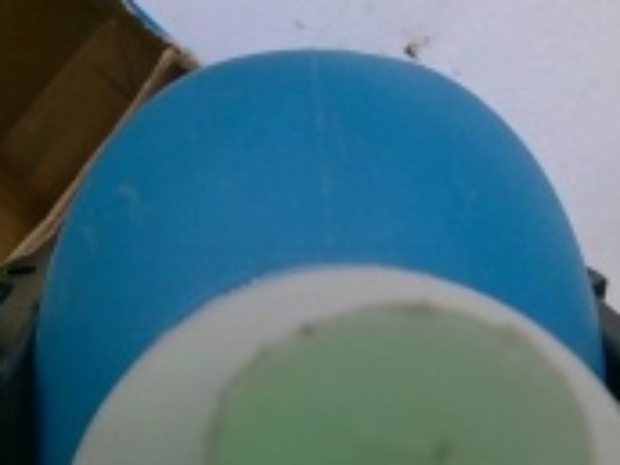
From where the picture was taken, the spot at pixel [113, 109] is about 40.8cm away.
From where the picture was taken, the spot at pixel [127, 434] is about 5.9cm away.
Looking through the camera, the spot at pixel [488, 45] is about 40.5cm away.
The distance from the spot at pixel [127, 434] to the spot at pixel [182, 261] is 2.3cm.
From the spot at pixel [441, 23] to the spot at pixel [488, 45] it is 2.5cm.
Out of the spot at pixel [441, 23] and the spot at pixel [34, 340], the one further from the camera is the spot at pixel [441, 23].
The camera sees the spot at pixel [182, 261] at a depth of 7.9cm.
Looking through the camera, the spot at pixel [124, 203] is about 8.6cm away.
